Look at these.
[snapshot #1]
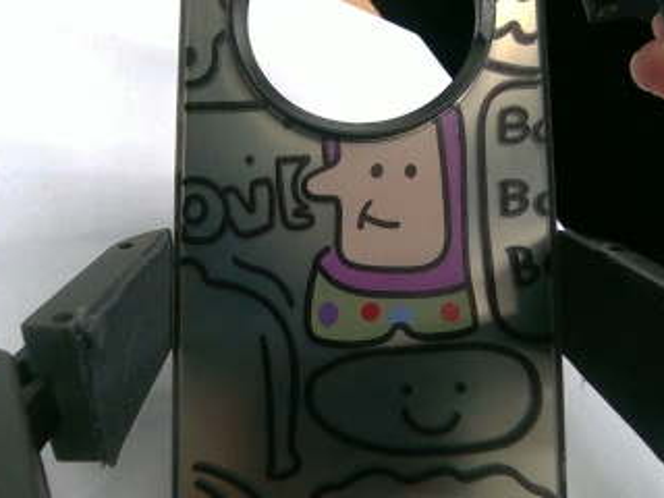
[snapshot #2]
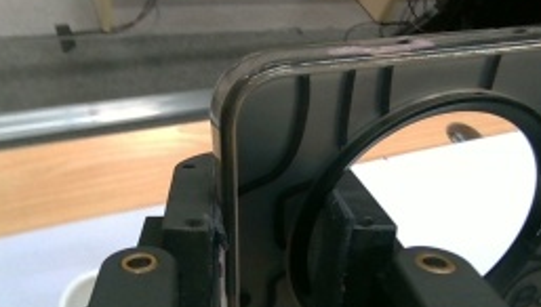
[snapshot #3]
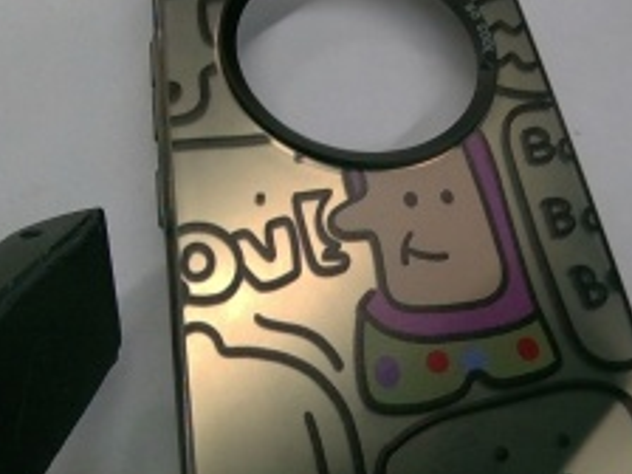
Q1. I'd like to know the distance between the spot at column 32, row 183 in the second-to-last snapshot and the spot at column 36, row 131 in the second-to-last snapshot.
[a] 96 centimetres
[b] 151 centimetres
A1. a

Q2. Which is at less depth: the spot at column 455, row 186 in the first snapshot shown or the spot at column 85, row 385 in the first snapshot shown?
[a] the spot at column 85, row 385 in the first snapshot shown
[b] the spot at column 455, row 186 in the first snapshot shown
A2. a

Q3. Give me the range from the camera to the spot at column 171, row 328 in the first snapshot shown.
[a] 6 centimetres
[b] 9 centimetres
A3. b

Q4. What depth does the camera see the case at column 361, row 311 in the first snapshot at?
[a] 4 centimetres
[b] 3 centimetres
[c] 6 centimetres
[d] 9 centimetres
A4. d

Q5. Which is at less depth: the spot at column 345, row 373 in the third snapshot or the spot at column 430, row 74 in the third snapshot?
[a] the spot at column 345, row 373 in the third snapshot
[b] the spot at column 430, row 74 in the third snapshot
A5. a

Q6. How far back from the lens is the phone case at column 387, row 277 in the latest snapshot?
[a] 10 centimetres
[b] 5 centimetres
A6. a

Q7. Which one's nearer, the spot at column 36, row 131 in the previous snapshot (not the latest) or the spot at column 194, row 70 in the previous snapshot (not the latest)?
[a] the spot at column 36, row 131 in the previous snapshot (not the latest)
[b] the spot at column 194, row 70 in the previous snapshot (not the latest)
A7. a

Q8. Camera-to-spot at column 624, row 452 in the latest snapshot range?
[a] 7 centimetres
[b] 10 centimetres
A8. b

